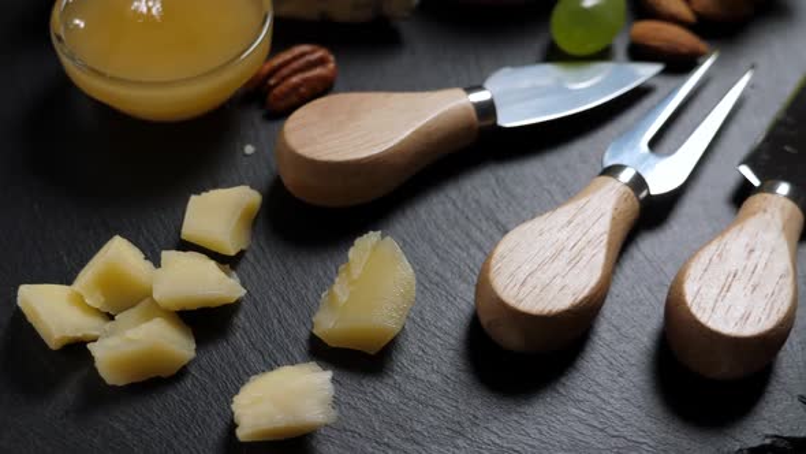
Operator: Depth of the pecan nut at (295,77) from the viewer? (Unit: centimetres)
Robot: 49.9 centimetres
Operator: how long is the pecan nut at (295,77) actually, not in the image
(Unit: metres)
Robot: 0.030 metres
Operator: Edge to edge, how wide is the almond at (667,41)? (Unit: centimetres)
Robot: 1.2 centimetres
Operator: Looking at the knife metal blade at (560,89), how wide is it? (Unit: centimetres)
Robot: 1.7 centimetres
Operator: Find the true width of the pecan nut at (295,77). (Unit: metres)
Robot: 0.018 metres
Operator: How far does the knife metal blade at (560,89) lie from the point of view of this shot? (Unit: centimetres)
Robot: 49.5 centimetres
